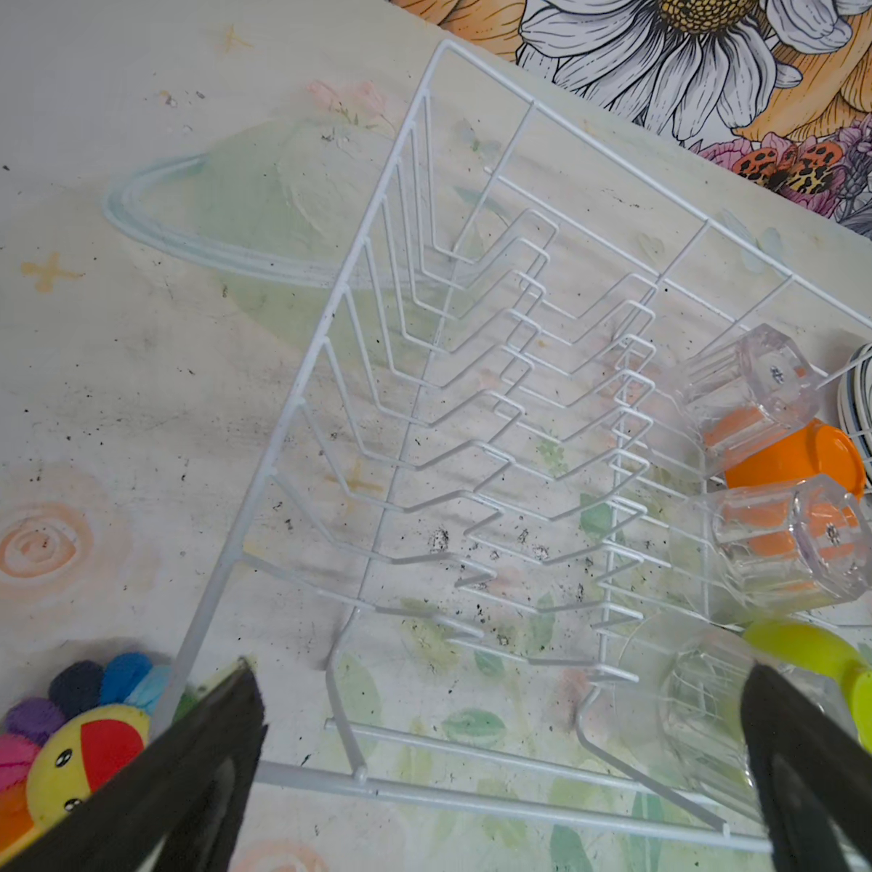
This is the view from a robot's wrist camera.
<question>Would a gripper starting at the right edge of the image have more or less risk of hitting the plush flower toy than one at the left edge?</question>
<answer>less</answer>
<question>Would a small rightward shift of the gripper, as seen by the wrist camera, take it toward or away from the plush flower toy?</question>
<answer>away from</answer>
